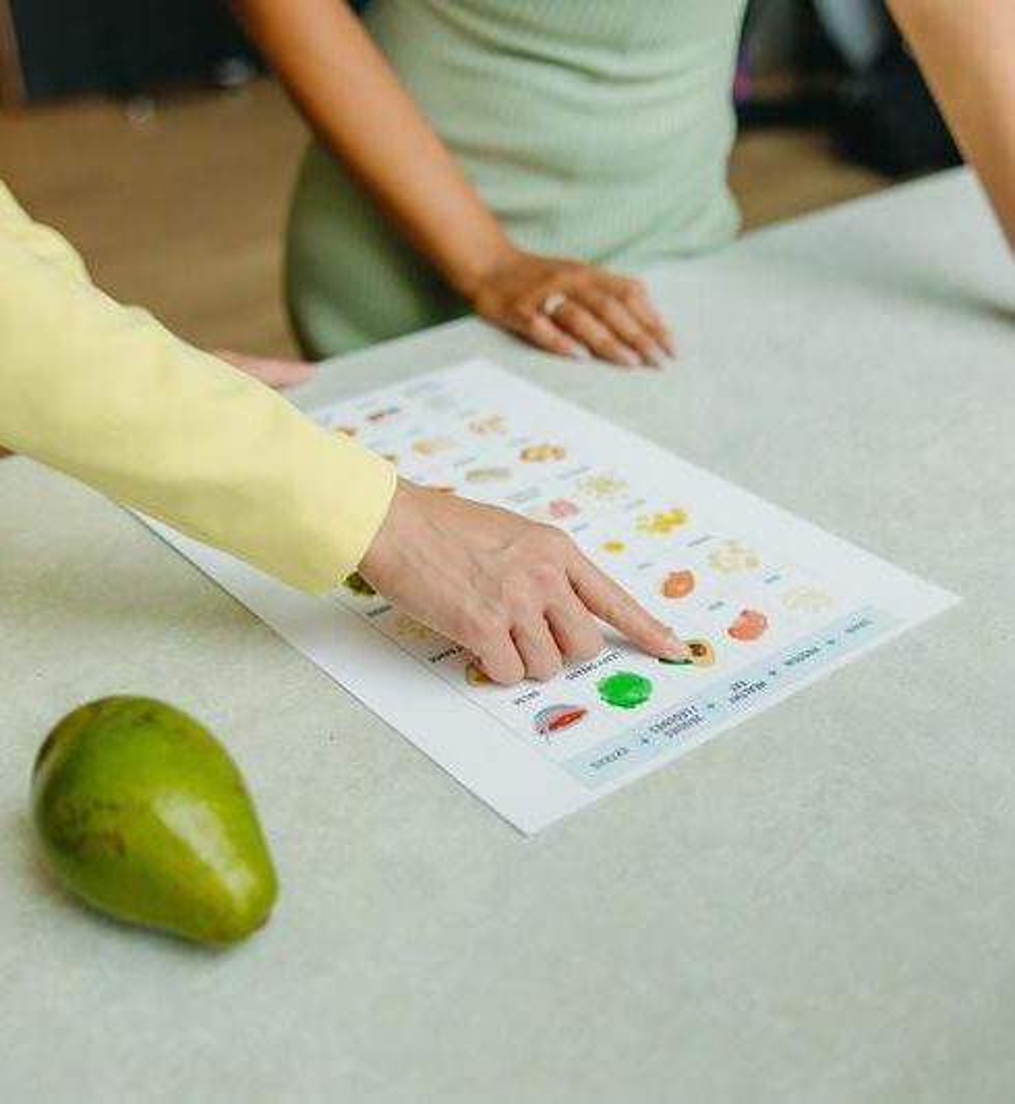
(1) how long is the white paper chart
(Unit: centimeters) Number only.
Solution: 33.0
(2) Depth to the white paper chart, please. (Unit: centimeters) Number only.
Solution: 105.2
